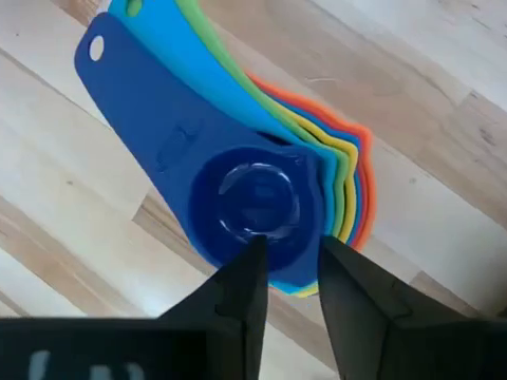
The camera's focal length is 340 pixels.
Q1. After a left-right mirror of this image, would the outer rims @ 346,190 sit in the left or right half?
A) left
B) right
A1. A

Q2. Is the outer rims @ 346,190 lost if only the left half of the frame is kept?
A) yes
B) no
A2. A

